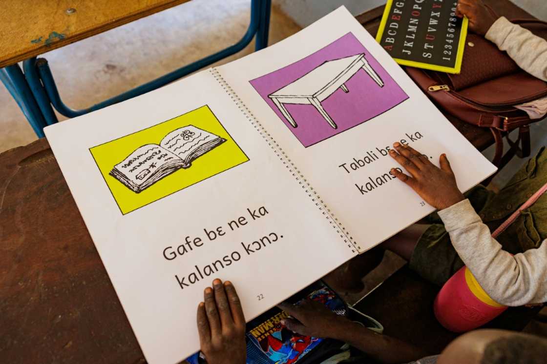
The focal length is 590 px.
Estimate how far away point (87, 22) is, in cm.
103.4
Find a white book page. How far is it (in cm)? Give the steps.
Location: (192, 211)
Opposite edges: (80, 117), (288, 296)
Apparent size = sqrt((288 - 80)**2 + (296 - 117)**2) = 274 px
True size ~ 37.6 cm
Distance from the camera = focal length * true size / apparent size = 590 * 37.6 / 274 = 81.0 cm
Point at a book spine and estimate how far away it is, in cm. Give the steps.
Location: (287, 164)
Opposite edges: (212, 68), (358, 251)
Apparent size = sqrt((358 - 212)**2 + (251 - 68)**2) = 234 px
True size ~ 34.4 cm
Distance from the camera = focal length * true size / apparent size = 590 * 34.4 / 234 = 86.7 cm
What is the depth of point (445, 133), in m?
0.955
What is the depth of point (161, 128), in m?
0.889
